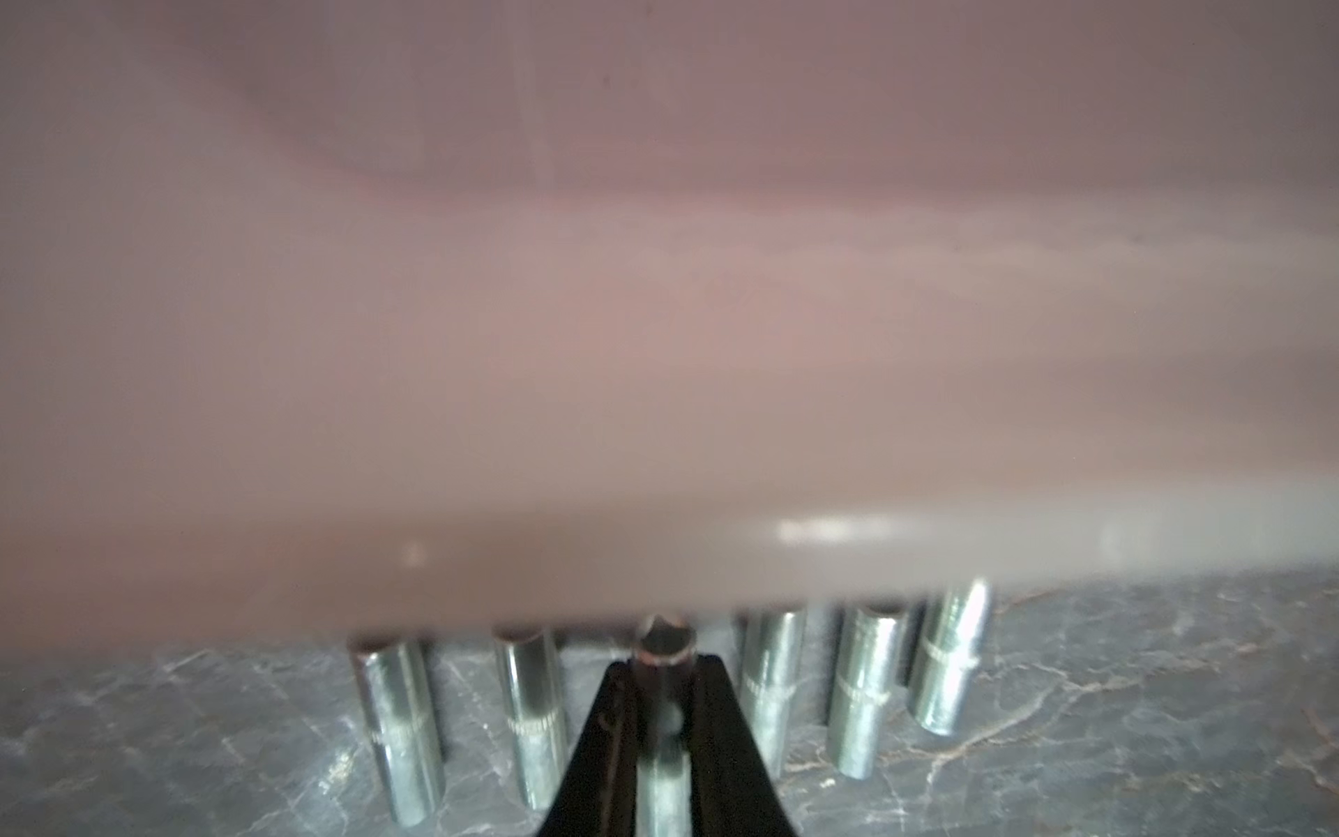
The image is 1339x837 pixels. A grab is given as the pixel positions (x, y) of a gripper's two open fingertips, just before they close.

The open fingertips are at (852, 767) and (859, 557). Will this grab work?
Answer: Yes

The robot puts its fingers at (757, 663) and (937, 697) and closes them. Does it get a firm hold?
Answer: No

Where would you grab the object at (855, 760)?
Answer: [[835, 790], [873, 520]]

